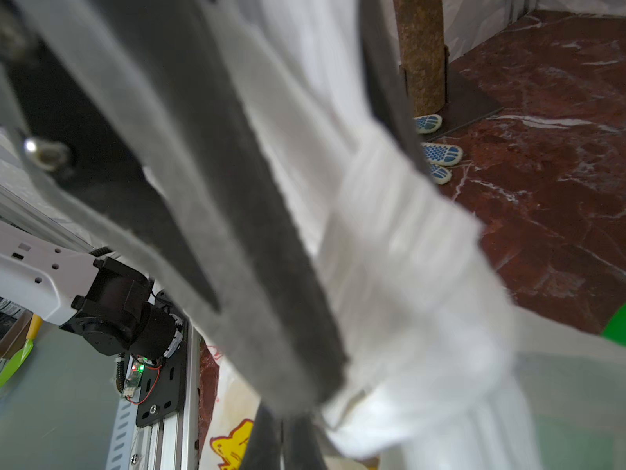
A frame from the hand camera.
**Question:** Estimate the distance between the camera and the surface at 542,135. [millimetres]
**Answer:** I'd say 351 millimetres.

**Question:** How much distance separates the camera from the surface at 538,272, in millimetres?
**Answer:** The depth is 267 millimetres.

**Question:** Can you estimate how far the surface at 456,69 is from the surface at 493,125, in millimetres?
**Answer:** Approximately 167 millimetres.

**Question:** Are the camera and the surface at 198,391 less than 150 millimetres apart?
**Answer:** No

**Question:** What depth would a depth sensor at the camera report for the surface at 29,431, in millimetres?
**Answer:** It's 377 millimetres away.

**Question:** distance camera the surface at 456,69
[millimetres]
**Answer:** 495 millimetres.

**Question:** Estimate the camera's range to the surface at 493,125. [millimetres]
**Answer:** I'd say 390 millimetres.

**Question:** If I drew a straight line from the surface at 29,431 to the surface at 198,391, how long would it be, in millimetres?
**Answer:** Straight line: 349 millimetres.

